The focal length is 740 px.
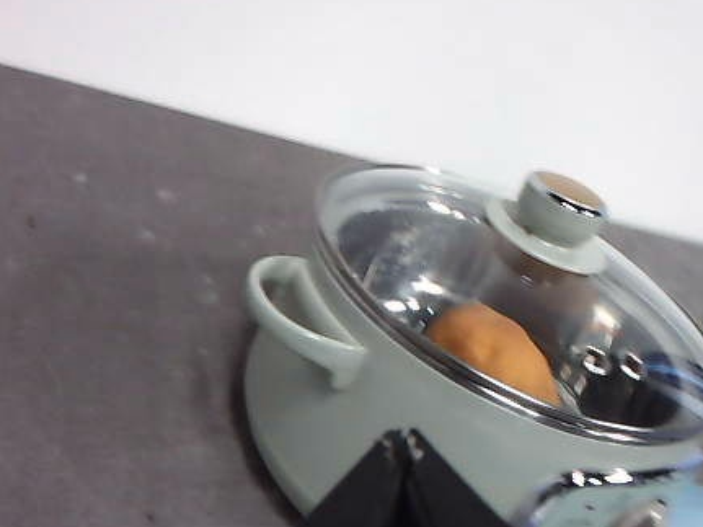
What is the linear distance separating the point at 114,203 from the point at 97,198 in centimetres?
1.3

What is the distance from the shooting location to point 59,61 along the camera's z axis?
2.511 ft

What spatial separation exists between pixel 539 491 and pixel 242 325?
0.269 metres

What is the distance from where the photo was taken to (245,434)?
428mm

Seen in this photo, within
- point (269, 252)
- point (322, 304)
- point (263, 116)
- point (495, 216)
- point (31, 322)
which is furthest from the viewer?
point (263, 116)

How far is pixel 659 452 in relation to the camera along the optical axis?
0.311 metres

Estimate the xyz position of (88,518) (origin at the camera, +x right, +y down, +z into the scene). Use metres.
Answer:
(-0.121, 0.118, 0.348)

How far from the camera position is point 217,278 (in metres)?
0.557

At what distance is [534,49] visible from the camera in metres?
0.872

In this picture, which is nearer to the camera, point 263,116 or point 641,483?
point 641,483

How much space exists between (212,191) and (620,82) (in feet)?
1.782

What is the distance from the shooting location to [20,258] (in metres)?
0.497

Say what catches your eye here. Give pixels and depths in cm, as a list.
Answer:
- potato (488, 346): 39.4 cm

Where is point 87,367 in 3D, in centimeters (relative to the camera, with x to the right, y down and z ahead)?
(-15.0, 6.0, 43.1)

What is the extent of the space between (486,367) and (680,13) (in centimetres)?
69.4

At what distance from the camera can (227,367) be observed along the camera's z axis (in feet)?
1.554

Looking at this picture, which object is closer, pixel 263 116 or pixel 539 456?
pixel 539 456

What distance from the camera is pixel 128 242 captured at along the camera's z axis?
1.832ft
